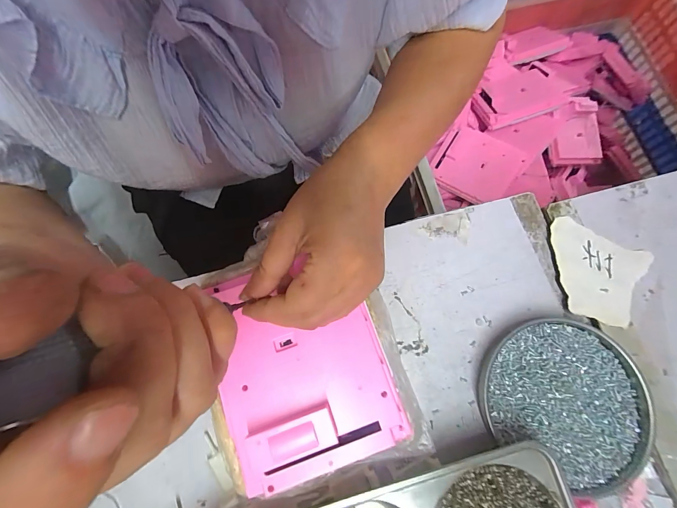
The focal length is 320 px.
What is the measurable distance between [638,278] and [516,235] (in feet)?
0.385

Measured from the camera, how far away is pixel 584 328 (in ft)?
0.956

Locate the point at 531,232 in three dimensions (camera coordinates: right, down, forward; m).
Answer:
(0.200, -0.023, 0.337)

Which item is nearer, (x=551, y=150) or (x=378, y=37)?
(x=378, y=37)

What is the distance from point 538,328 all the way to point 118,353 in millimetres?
324

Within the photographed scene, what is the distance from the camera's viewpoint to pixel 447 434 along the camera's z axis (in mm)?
286

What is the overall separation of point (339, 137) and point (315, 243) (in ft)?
0.834

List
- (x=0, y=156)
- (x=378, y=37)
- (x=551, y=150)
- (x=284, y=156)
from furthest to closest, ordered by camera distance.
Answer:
1. (x=551, y=150)
2. (x=284, y=156)
3. (x=378, y=37)
4. (x=0, y=156)

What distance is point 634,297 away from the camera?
0.317 meters

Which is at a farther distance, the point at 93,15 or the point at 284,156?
the point at 284,156

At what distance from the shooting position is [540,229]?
33.7cm

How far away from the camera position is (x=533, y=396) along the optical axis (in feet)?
0.945

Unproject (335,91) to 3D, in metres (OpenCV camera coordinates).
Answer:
(-0.002, -0.131, 0.259)

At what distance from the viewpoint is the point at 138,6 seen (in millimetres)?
167

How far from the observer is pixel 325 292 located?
18.0 cm

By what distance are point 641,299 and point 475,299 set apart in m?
0.159

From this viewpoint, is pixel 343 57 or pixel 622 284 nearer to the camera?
pixel 343 57

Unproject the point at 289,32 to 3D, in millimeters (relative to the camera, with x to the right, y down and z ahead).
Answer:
(-32, -143, 208)

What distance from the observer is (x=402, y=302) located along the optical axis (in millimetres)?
317

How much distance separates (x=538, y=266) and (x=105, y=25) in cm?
38.8

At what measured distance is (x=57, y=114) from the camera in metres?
0.194

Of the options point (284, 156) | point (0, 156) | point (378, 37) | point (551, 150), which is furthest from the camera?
point (551, 150)

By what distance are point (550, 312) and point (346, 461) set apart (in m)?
0.237
